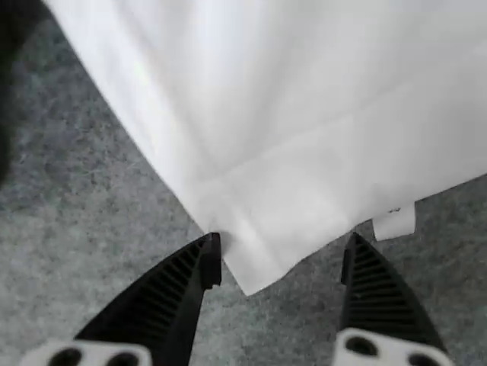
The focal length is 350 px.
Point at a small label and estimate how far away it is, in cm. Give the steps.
Position in the image: (395, 223)
Opposite edges: (373, 226), (414, 217)
Apparent span = sqrt((414 - 373)^2 + (226 - 217)^2) = 42 px
Real span ≈ 1.5 cm
Distance = focal length * real span / apparent span = 350 * 1.5 / 42 = 12.5 cm
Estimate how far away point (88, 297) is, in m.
0.15
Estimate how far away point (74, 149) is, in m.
0.12
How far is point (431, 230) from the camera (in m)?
0.13
